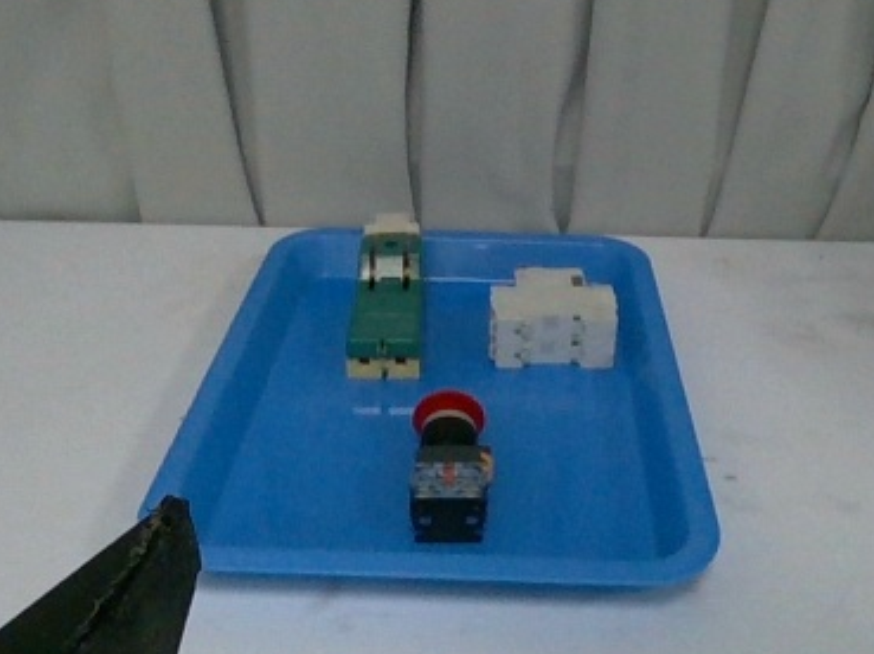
Lateral offset, tool tip to the blue tray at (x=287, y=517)? -> Left: 0.104 m
How much does the wrist need to advance for the fingertips to be even with the blue tray? -> 0.284 m
